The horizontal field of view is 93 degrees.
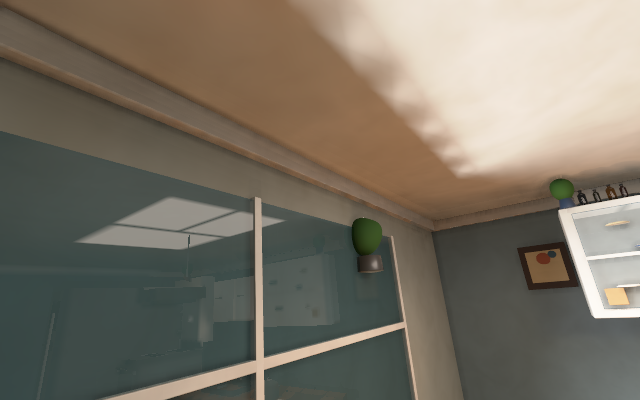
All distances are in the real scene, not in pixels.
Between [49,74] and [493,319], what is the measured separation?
4.35 meters

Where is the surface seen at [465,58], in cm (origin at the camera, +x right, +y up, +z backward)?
(62.5, 60.8, -130.4)

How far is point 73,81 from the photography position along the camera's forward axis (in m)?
1.07

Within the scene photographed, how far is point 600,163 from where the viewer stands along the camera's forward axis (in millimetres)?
2615

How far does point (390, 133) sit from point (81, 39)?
1.51m

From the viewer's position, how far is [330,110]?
1587mm

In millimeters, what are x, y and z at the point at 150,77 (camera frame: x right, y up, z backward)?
(-709, 512, -1270)

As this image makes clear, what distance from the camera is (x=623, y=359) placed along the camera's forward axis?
2.92m

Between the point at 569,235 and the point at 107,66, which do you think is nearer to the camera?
the point at 107,66

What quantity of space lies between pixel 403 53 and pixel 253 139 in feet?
2.91

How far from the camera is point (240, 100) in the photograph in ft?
4.77

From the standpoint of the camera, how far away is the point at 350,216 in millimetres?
2500

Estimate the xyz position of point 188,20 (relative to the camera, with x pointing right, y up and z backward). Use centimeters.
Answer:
(-44.8, 61.2, -103.5)

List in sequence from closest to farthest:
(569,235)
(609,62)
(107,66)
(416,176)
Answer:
(107,66) < (609,62) < (416,176) < (569,235)

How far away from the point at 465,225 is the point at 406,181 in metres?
1.83

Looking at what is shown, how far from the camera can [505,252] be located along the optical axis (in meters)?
3.68

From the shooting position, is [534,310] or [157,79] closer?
[157,79]

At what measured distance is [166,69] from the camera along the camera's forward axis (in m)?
1.24

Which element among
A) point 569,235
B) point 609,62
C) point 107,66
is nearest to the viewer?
point 107,66

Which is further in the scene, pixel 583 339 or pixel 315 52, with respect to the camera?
pixel 583 339

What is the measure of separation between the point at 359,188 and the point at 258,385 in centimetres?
169.2

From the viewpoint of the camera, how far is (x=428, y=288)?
3587mm

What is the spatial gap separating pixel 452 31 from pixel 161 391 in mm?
1677
